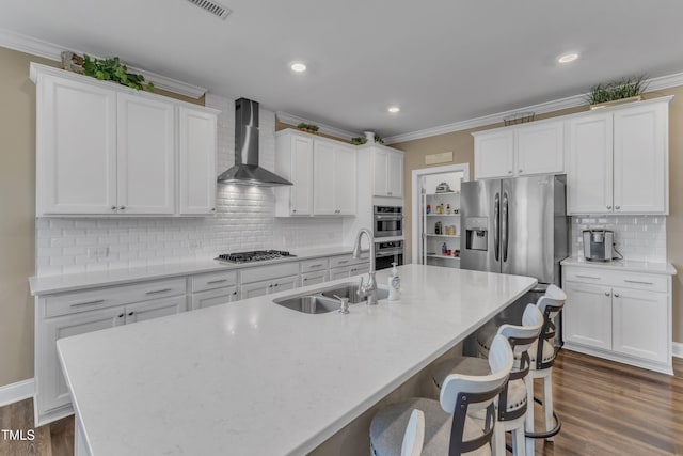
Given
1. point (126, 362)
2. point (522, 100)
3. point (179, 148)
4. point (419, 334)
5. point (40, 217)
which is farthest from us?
point (522, 100)

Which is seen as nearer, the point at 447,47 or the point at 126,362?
the point at 126,362

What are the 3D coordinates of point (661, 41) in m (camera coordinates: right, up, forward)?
(2.55, 1.49, 2.70)

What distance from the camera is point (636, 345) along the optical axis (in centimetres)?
316

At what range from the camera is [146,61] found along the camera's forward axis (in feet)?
9.88

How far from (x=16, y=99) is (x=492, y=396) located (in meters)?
3.73

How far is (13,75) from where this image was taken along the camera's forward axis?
8.67ft

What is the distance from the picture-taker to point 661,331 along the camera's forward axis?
3.04 metres

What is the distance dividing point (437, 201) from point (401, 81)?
2.71m

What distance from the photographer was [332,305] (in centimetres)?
206

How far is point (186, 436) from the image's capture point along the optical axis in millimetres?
770

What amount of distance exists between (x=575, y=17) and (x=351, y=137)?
3.55 m

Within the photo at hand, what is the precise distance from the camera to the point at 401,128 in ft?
17.2

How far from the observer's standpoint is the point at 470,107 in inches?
166

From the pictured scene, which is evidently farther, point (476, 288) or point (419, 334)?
point (476, 288)

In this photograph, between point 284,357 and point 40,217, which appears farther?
point 40,217

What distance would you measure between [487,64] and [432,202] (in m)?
2.89

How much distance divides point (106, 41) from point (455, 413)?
3404 mm

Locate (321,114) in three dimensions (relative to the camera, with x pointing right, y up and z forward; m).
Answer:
(-0.27, 1.53, 4.57)

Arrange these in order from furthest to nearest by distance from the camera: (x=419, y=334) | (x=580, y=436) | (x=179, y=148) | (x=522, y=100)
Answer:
(x=522, y=100), (x=179, y=148), (x=580, y=436), (x=419, y=334)

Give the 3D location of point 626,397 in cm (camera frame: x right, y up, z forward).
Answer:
(220, -131, 261)

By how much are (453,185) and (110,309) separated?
4.93 meters

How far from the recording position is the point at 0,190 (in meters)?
2.58
